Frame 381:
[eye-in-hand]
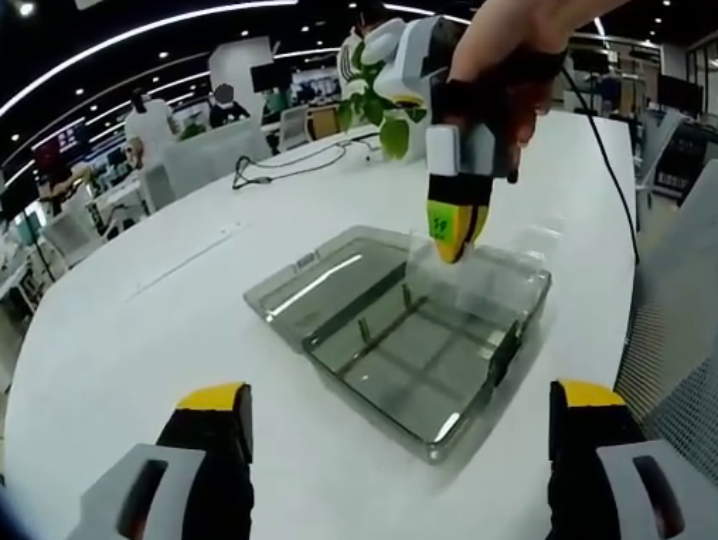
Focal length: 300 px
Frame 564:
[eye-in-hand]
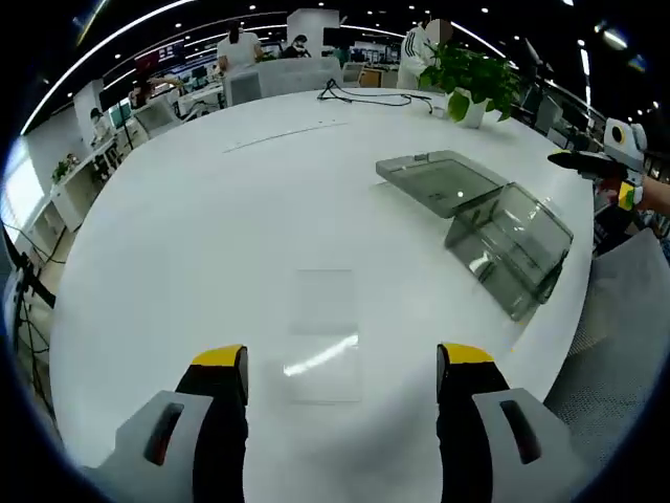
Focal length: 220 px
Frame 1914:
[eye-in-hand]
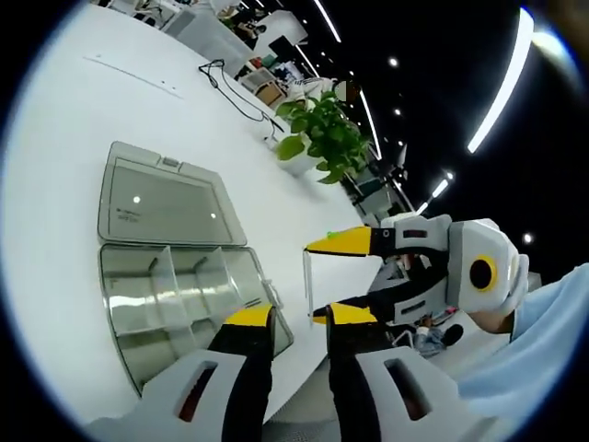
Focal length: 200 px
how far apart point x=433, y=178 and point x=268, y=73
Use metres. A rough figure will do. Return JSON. {"answer_m": 4.57}
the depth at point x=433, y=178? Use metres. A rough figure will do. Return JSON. {"answer_m": 4.15}
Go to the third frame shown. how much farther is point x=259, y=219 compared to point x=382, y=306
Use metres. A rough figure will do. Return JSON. {"answer_m": 0.21}
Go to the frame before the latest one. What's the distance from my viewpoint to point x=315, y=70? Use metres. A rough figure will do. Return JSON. {"answer_m": 0.86}
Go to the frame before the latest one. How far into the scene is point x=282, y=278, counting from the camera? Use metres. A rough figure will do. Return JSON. {"answer_m": 0.18}
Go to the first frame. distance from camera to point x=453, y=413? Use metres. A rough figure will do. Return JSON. {"answer_m": 0.18}
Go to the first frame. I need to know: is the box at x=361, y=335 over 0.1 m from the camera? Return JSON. {"answer": true}
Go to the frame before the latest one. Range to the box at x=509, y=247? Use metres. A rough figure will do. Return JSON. {"answer_m": 0.20}
